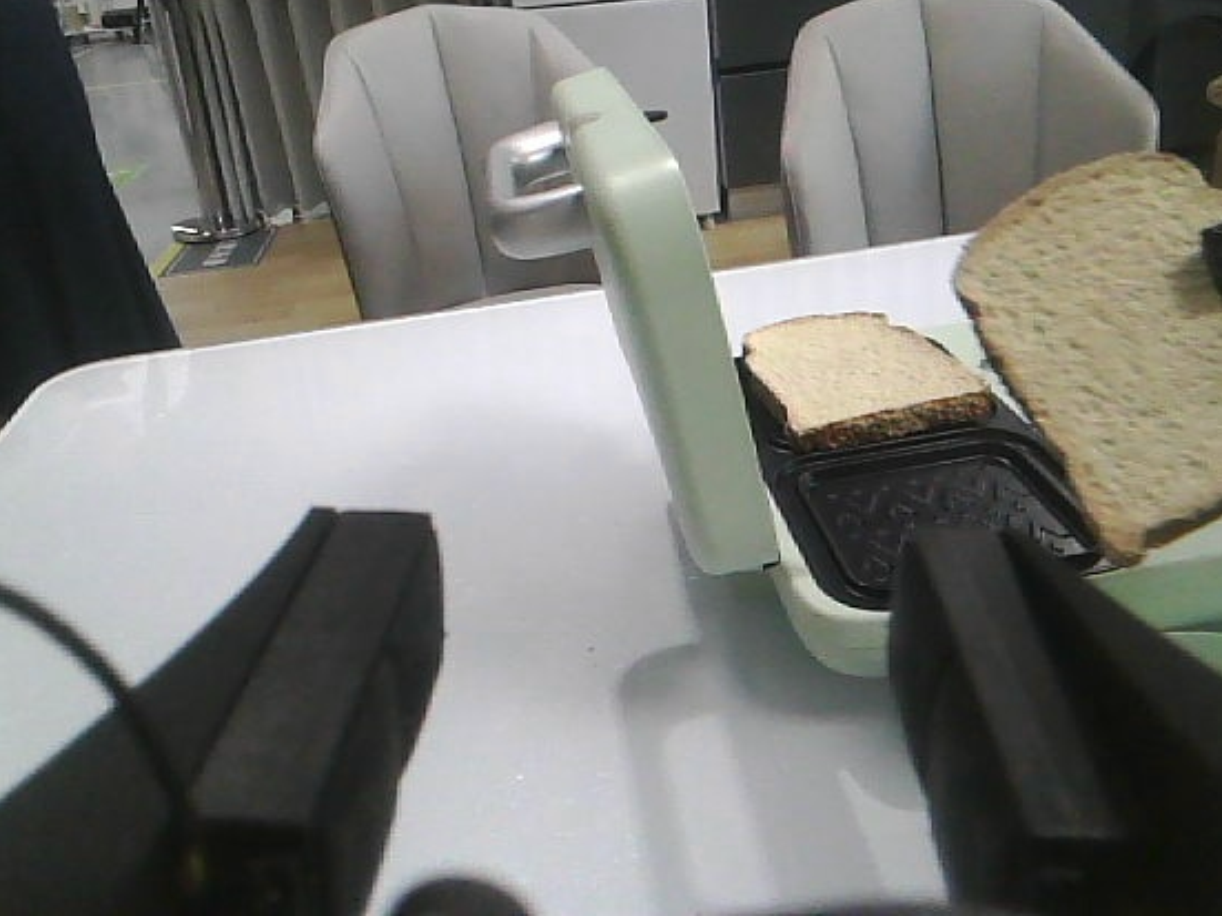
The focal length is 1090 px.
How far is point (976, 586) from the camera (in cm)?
10.4
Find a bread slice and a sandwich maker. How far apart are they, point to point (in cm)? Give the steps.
Bread slice: pixel (848, 378), depth ≈ 58.8 cm
Sandwich maker: pixel (823, 522), depth ≈ 49.4 cm
Difference across the image ≈ 6.7 cm
Depth difference = 58.8 - 49.4 = 9.4 cm
Straight-line distance = √(difference across the image² + depth difference²) = √(6.7² + 9.4²) = 11.5 cm
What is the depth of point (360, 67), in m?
1.66
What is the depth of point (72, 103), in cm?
197.9
